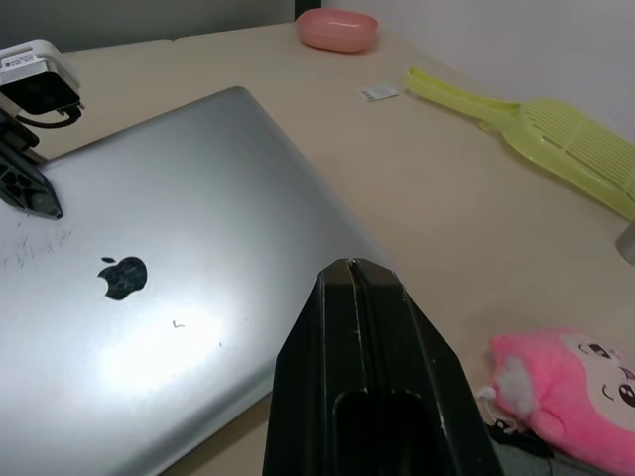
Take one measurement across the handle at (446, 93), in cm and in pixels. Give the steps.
True size ≈ 15.6 cm
Edges: (405, 79), (515, 118)
Apparent size = sqrt((515 - 405)^2 + (118 - 79)^2) = 117 px
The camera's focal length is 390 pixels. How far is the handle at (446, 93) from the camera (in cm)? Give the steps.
Depth = focal length * true size / apparent size = 390 * 15.6 / 117 = 52.0 cm
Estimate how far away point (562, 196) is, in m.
0.421
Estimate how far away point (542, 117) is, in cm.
46.7
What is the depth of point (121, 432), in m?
0.184
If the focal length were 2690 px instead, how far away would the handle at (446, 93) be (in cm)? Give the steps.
Depth = focal length * true size / apparent size = 2690 * 15.6 / 117 = 358.7 cm
